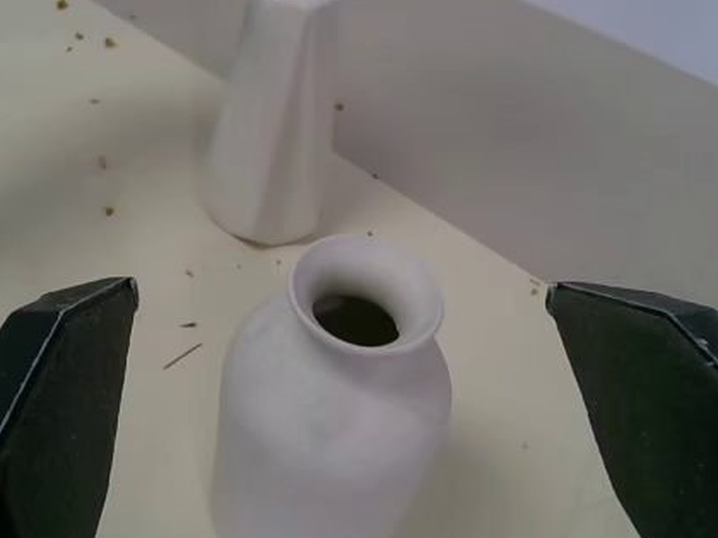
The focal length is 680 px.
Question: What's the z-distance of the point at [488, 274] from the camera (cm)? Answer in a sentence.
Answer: The camera is separated from the point at [488, 274] by 42.6 cm.

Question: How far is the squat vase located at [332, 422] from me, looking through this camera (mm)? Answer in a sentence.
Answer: The squat vase located at [332, 422] lies at roughly 198 mm from the camera.

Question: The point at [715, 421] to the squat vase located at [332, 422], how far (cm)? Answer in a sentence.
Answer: In the real scene, the point at [715, 421] and the squat vase located at [332, 422] are separated by 13.6 cm, point to point.

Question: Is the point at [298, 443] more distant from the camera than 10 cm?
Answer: yes

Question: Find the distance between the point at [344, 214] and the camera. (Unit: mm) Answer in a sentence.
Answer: From the lens, the point at [344, 214] is about 433 mm away.

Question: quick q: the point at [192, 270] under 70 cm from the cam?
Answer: yes

